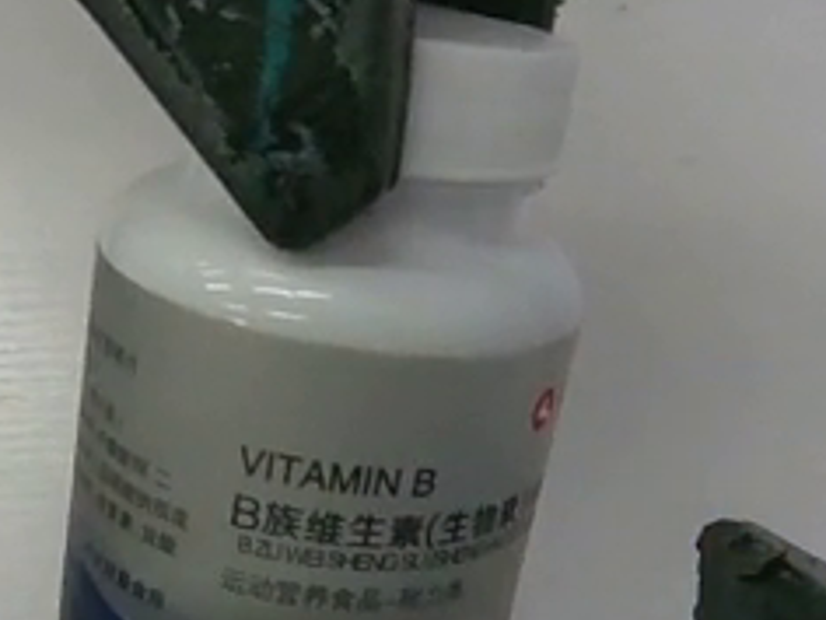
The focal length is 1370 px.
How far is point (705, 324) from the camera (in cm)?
31.8
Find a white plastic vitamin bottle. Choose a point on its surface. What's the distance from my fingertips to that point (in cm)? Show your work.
Where the fingertips would meet: pixel (308, 548), depth: about 14.9 cm
White plastic vitamin bottle: pixel (313, 443), depth: about 12.2 cm
Ahead = object depth - fingertip depth = 12.2 - 14.9 = -2.7 cm
Right of the fingertips: about 0.1 cm
Down from the fingertips: about -1.2 cm
Straight-line distance = sqrt(ahead^2 + right^2 + down^2) = sqrt((-2.7)^2 + 0.1^2 + (-1.2)^2) = 3.0 cm
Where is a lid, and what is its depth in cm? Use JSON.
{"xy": [491, 82], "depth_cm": 11.8}
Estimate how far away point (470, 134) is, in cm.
11.9
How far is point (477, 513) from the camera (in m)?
0.131
